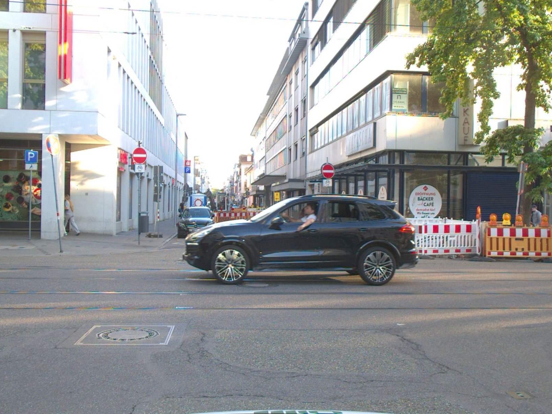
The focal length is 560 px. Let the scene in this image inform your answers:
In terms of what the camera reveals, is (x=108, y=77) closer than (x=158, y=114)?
Yes

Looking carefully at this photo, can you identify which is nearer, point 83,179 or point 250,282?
point 250,282

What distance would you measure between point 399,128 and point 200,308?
1621 centimetres

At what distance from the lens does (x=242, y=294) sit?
9.66 m

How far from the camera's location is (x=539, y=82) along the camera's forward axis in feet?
61.1

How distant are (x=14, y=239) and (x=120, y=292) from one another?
516 inches

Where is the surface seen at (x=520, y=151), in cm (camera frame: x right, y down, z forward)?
(858, -185, 1968)

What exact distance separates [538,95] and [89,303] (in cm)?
1684

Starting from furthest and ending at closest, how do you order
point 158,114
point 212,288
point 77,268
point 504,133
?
1. point 158,114
2. point 504,133
3. point 77,268
4. point 212,288

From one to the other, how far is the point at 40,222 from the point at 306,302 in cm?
1890

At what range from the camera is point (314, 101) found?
41.2 m

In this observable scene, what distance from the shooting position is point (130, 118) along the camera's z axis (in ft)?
93.5

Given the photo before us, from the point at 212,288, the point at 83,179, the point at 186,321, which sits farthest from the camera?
the point at 83,179

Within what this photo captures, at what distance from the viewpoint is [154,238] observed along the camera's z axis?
2454cm

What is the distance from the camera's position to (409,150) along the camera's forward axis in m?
23.0

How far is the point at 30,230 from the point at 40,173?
240 centimetres

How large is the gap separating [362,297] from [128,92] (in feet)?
72.2

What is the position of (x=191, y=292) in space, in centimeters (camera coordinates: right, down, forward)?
(-146, 142, 968)

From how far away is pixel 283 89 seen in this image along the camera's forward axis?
2279 inches

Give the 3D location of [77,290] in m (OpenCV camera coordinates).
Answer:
(-3.44, 1.38, 9.60)

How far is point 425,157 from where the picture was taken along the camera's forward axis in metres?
26.5

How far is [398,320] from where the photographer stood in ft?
24.8

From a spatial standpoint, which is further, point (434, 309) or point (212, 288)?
point (212, 288)
